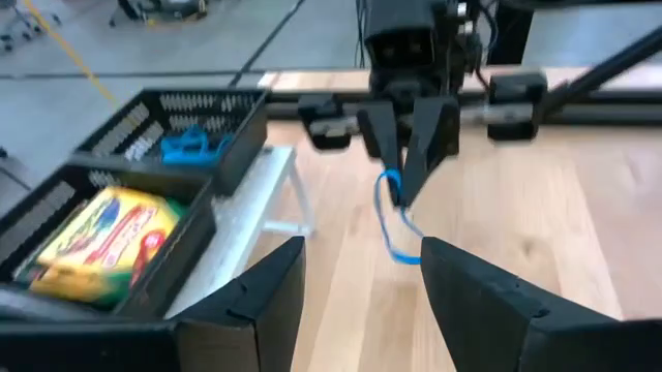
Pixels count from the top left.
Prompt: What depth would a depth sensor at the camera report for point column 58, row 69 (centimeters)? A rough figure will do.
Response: About 321 cm.

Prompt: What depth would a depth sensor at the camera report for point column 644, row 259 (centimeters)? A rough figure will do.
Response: About 34 cm.

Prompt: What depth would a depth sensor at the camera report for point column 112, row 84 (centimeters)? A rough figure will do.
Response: About 281 cm.

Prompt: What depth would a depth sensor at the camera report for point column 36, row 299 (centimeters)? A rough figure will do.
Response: About 19 cm.

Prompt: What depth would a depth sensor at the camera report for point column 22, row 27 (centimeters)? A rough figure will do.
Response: About 403 cm.

